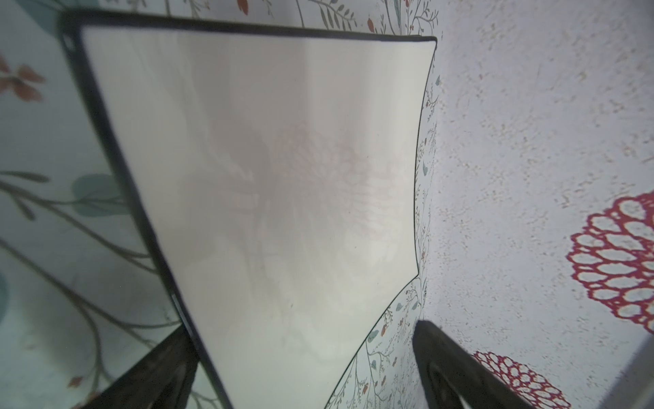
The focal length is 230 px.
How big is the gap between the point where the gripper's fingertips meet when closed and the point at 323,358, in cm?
9.3

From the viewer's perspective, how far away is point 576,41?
0.814 feet

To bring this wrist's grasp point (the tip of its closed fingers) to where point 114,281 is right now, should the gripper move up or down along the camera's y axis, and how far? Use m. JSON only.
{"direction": "up", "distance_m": 0.023}

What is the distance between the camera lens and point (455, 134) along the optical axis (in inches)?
14.03

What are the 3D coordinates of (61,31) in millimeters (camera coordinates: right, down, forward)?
(-73, -48, 68)

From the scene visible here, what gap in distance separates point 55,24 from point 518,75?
1.364ft

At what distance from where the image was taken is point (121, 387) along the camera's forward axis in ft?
0.188

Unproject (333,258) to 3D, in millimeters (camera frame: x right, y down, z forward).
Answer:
(18, 38, 166)

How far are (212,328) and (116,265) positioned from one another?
0.146ft

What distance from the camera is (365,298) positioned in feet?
0.683

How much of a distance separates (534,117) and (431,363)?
35.7cm

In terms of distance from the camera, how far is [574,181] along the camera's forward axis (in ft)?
0.963

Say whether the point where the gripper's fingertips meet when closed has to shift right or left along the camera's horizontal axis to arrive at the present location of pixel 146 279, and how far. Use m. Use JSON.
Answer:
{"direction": "left", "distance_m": 0.067}

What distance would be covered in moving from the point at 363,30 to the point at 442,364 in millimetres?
195

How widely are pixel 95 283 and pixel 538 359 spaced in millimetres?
648

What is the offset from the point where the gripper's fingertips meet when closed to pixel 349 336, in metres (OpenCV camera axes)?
(0.036, 0.056, 0.102)

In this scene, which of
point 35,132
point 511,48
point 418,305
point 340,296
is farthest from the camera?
point 418,305

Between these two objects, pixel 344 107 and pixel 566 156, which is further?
pixel 566 156

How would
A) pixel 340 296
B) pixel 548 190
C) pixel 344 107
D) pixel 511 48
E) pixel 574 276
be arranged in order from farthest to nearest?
pixel 574 276, pixel 548 190, pixel 511 48, pixel 340 296, pixel 344 107

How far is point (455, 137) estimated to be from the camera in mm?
358

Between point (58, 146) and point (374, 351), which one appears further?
point (374, 351)

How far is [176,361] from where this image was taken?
71 mm

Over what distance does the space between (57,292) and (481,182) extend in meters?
0.463

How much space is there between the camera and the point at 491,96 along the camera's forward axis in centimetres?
31.1

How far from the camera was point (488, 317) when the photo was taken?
1.485ft

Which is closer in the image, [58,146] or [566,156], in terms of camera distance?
[58,146]

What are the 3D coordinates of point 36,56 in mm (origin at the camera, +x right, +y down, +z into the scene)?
(-78, -40, 65)
